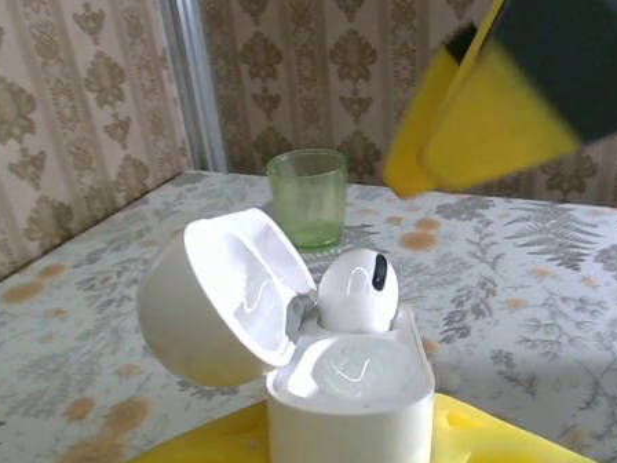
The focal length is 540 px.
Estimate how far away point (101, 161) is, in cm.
69.2
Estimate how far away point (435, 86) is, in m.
0.219
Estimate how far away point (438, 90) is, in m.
0.218
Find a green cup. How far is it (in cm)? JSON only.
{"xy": [313, 200], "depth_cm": 53.4}
